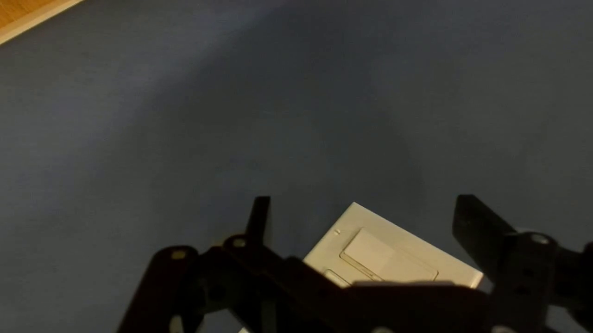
From the camera, how far is the spot at (x=170, y=62)? Tell me briefly.

I'd say 57 cm.

Find a light switch. Give the pixel, then the depth in centimetres.

(x=370, y=252), 26 cm

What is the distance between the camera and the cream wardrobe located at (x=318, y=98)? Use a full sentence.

This image doesn't seem to have a cream wardrobe in it.

please estimate depth for the spot at (x=181, y=77)
Tell me briefly.

I'd estimate 53 cm.

